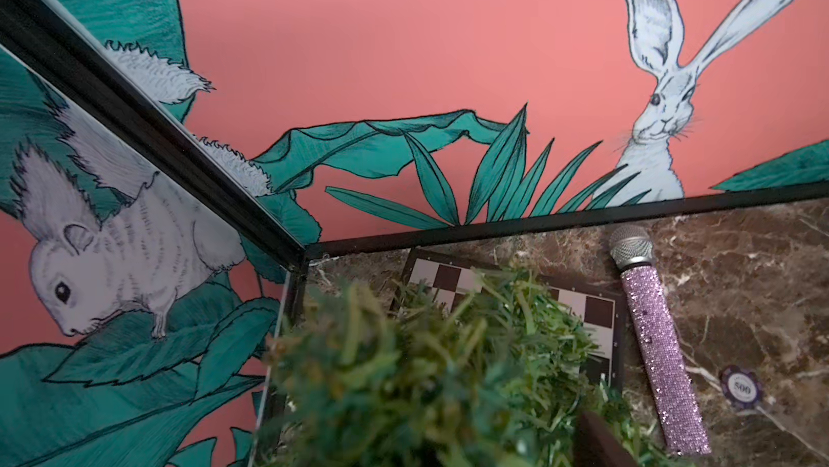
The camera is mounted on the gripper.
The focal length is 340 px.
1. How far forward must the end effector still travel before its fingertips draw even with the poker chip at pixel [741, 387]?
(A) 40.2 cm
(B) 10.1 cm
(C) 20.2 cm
(C) 20.2 cm
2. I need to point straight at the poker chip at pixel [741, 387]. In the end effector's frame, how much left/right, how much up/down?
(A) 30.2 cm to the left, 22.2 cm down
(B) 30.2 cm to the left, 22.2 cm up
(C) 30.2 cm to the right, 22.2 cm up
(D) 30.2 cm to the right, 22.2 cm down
(D) 30.2 cm to the right, 22.2 cm down
